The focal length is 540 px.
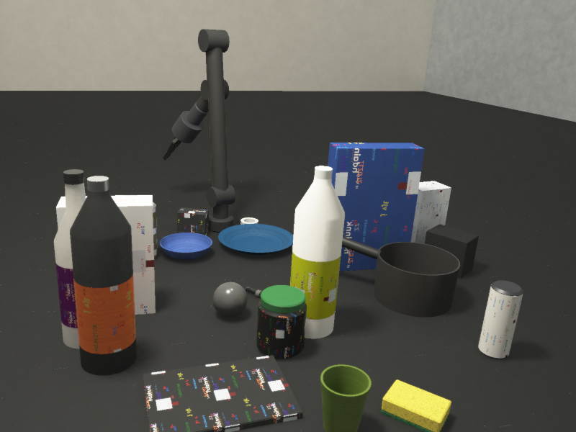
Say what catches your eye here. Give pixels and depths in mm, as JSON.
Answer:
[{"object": "cup", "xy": [340, 405], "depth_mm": 720}, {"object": "bottle", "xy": [104, 282], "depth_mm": 795}, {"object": "plate", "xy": [255, 238], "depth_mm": 1410}, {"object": "box", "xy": [375, 194], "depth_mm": 1216}]

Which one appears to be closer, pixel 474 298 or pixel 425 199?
pixel 474 298

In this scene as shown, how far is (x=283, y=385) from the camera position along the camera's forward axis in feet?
2.739

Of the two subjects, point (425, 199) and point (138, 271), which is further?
point (425, 199)

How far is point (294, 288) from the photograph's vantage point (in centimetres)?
94.2

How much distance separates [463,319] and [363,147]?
0.414 meters

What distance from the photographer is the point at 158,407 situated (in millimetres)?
772

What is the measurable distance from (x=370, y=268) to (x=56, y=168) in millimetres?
1259

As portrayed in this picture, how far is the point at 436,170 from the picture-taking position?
2245 mm

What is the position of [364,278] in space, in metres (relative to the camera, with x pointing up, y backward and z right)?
(-0.143, -1.234, 0.177)

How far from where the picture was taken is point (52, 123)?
2.681 meters

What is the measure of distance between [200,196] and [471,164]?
129.0 cm

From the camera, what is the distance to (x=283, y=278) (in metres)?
1.210

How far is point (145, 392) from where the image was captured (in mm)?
801

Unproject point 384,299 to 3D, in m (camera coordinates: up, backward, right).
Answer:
(-0.172, -1.111, 0.199)

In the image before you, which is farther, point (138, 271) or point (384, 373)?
point (138, 271)

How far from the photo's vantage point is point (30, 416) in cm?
75.4

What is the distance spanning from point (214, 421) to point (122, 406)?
14.3 cm
